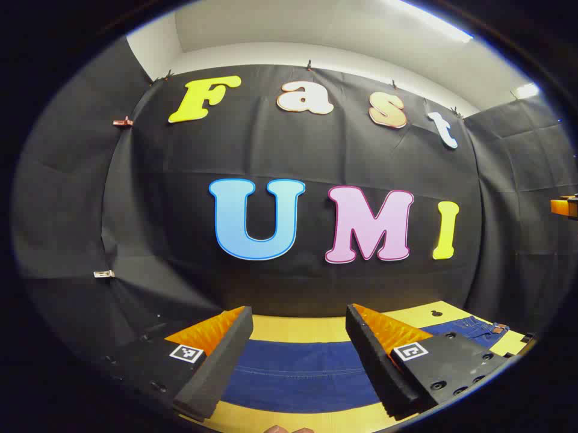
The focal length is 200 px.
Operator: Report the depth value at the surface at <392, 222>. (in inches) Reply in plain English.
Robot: The surface at <392, 222> is at a depth of 23.2 in.
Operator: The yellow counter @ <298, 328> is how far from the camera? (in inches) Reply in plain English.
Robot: From the lens, the yellow counter @ <298, 328> is about 25.7 in away.
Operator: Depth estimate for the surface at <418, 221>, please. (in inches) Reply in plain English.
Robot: The surface at <418, 221> is at a depth of 23.4 in.
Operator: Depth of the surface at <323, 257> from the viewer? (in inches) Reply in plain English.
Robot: The z-distance from the camera to the surface at <323, 257> is 24.1 in.
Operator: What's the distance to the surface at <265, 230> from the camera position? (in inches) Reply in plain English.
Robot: The camera sees the surface at <265, 230> at a depth of 23.6 in.
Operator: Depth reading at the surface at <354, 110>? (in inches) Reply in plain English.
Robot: Judging by eye, the surface at <354, 110> is 23.5 in from the camera.
